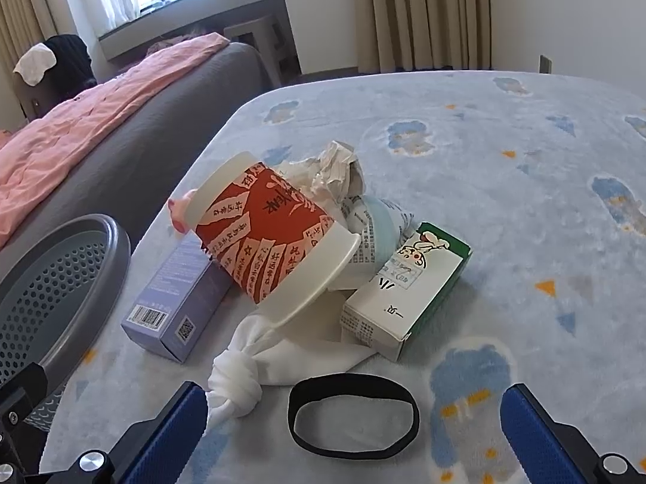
closer one (the knotted white sock at column 259, row 361, the grey perforated bin at column 47, row 302): The knotted white sock
true width of the white-and-green carton at column 405, row 289: 3.7 cm
the purple box at column 175, row 297/the tipped red-and-white paper cup at column 268, row 241 closer to camera: The tipped red-and-white paper cup
